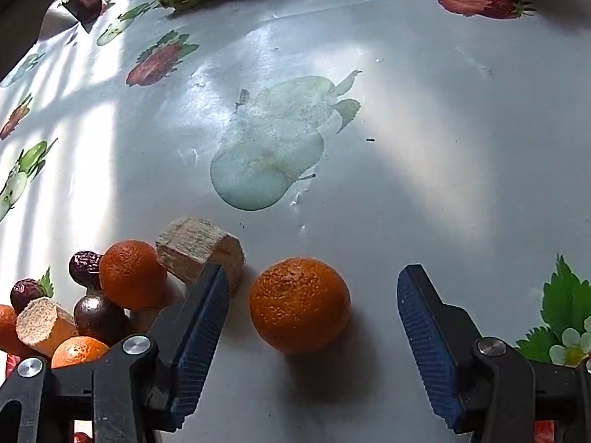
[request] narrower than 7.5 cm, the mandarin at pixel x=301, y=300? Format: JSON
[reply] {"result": true}
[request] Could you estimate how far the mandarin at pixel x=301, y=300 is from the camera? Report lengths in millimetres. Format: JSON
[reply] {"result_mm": 112}
